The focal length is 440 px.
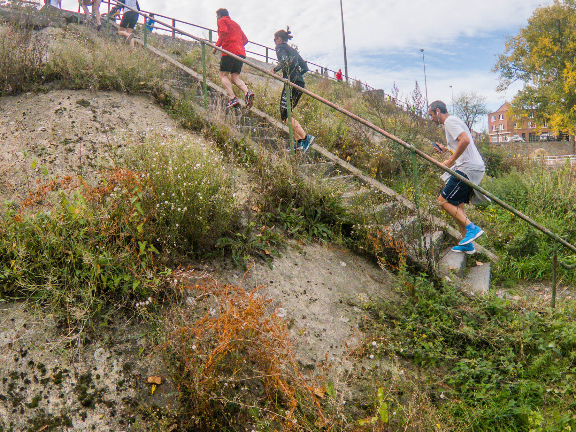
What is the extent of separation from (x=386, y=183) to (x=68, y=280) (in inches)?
197

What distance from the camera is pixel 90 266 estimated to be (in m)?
3.40

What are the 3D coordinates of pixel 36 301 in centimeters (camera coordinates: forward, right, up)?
(324, -172, -58)

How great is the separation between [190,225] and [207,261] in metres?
0.36

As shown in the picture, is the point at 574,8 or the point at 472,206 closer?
the point at 472,206

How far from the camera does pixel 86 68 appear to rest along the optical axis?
285 inches

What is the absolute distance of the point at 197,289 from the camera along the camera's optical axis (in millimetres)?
3535

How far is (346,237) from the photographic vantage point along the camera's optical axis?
510 cm

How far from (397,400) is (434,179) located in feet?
15.4

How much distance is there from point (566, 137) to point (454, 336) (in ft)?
114

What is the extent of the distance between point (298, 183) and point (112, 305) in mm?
2463

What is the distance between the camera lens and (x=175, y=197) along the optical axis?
3.80 metres

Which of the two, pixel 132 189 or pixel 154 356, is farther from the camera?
pixel 132 189

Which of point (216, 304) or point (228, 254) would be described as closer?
point (216, 304)

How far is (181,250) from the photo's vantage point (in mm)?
3882

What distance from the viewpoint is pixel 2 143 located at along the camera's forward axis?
548cm

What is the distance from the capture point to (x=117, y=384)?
296 centimetres

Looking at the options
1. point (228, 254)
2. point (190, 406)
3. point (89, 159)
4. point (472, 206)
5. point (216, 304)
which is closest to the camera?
point (190, 406)

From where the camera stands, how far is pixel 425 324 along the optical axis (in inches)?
153

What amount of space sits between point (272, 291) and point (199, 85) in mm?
5300

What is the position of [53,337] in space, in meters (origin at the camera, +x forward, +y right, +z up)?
(3.13, -1.55, -0.80)

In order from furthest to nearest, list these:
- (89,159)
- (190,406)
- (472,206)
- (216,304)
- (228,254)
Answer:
(472,206) → (89,159) → (228,254) → (216,304) → (190,406)

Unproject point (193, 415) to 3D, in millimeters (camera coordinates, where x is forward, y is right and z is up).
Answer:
(2759, -555, -1185)
